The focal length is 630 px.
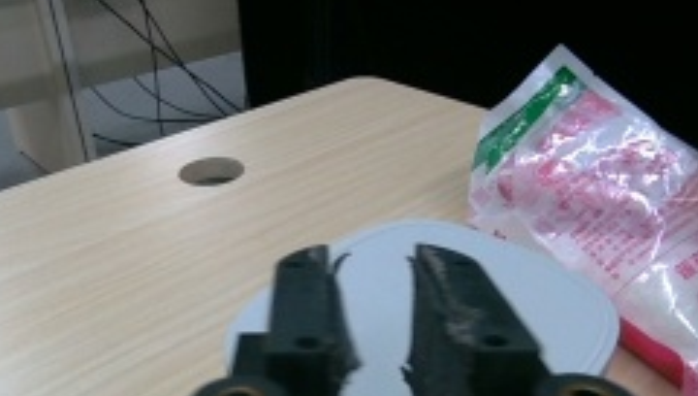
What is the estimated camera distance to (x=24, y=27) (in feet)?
4.757

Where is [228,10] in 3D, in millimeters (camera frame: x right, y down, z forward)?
(-328, -503, 1734)

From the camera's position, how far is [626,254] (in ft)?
0.960

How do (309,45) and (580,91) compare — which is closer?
(580,91)

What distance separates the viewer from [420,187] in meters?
0.454

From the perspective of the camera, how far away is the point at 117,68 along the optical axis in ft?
5.299

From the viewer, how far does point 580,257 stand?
0.308 metres

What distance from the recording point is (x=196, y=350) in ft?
0.960

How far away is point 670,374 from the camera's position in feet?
0.900

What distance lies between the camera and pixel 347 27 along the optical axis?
1.403 metres

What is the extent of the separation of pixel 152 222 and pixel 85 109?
1.340m

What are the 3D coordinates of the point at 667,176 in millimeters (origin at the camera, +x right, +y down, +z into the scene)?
(163, -10, 332)

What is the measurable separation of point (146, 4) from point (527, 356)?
5.519ft

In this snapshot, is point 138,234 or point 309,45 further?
point 309,45

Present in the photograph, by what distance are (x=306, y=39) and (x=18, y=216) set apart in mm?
1103

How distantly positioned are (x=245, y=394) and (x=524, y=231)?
0.956ft

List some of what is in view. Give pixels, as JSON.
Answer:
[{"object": "lidded white jar", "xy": [519, 298]}]

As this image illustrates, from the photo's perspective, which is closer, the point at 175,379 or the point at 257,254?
the point at 175,379
